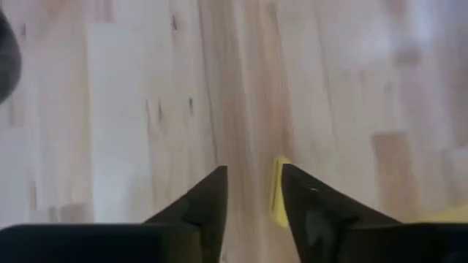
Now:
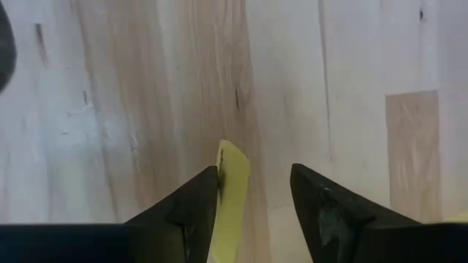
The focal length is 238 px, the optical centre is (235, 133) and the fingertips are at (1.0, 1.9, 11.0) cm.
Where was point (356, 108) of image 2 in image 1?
[353, 143]
